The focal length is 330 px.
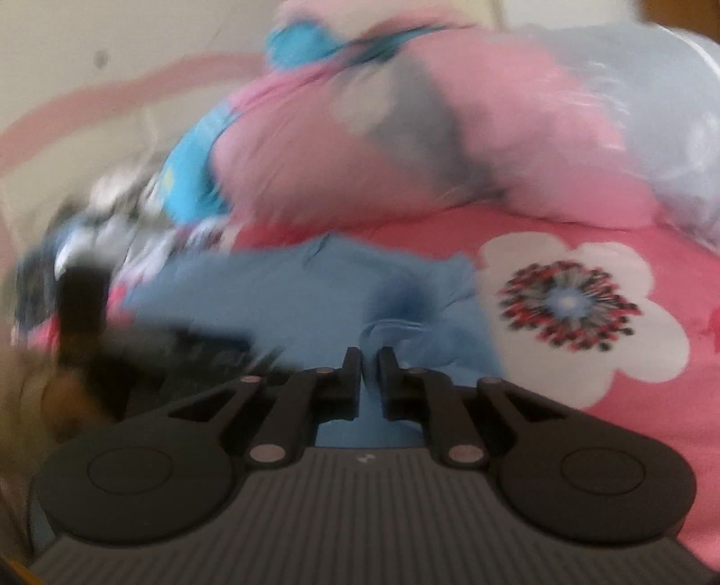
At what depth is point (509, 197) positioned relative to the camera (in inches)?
15.51

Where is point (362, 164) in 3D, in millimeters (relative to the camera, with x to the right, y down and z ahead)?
(-7, -148, 423)

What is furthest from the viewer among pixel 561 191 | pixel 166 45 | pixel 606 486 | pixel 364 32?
pixel 166 45

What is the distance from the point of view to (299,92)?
0.498m

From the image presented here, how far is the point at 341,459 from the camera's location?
57mm

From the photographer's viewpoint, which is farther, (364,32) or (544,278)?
(364,32)

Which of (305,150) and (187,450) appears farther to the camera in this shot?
(305,150)

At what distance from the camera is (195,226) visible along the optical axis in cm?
68.2

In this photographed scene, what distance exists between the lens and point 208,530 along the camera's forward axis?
36mm

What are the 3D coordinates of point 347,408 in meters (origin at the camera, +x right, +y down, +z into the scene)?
(-0.006, 0.037, 0.090)

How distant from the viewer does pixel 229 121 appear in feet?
1.668

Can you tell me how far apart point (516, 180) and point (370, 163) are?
0.187 meters

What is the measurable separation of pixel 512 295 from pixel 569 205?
142 millimetres

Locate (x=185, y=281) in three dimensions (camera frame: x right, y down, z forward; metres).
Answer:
(-0.279, 0.006, 0.464)

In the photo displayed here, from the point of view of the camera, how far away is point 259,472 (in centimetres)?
5.1

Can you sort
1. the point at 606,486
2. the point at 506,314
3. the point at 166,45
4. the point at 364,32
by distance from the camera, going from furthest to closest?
the point at 166,45
the point at 364,32
the point at 506,314
the point at 606,486

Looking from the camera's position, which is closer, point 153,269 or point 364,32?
point 364,32

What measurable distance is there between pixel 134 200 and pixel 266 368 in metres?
0.879

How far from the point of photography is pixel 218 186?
598 millimetres

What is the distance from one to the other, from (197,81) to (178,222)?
2.946 feet

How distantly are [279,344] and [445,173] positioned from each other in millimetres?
302

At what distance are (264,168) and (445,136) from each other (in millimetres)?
270

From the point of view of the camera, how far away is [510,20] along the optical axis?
155.4 cm
